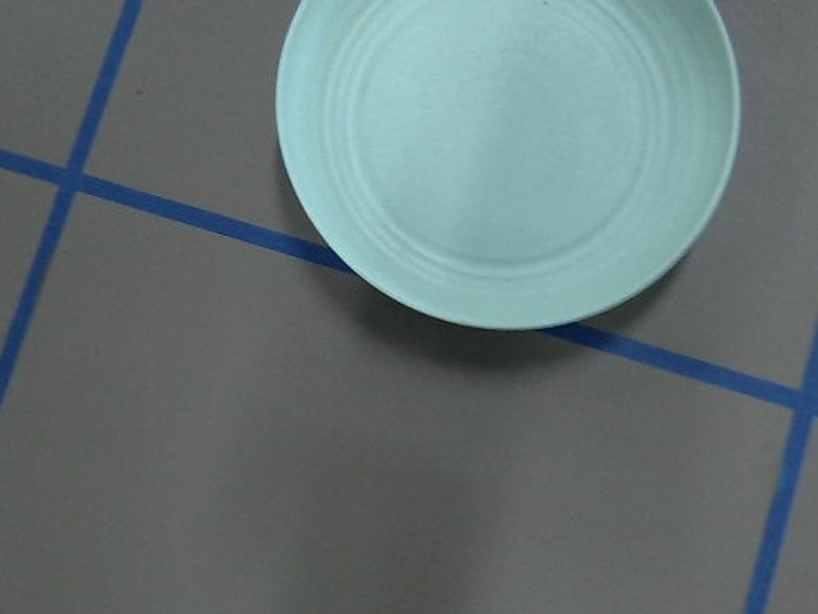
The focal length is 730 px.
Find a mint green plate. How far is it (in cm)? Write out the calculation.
Pixel: (510, 162)
Opposite edges: (287, 164), (731, 164)
Size in pixels = 731 - 287 = 444 px
Real size ~ 22.2 cm
Depth = focal length * real size / size in pixels = 730 * 22.2 / 444 = 36.5 cm
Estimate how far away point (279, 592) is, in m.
0.383
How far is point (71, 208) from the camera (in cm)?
40.5
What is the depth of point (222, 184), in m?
0.401
